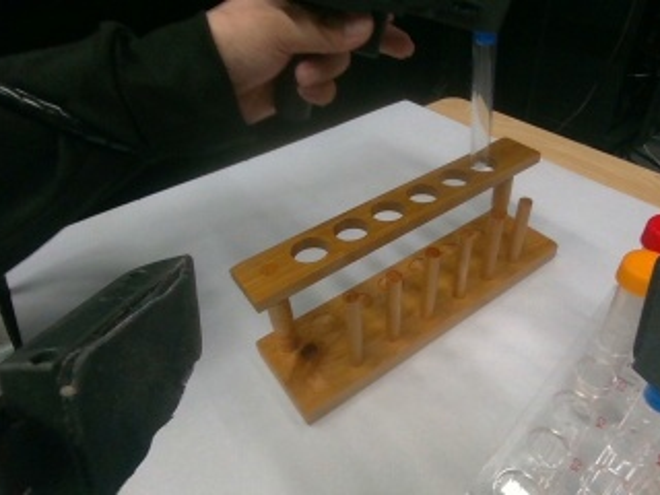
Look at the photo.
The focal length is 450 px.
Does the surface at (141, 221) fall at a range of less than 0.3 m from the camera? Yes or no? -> No.
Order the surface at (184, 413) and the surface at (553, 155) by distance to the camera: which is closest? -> The surface at (184, 413).
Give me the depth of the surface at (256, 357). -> About 0.319 m.
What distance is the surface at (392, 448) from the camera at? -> About 0.256 m.
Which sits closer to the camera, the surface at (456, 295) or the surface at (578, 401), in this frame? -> The surface at (578, 401).
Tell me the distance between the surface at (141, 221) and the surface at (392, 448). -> About 0.339 m.
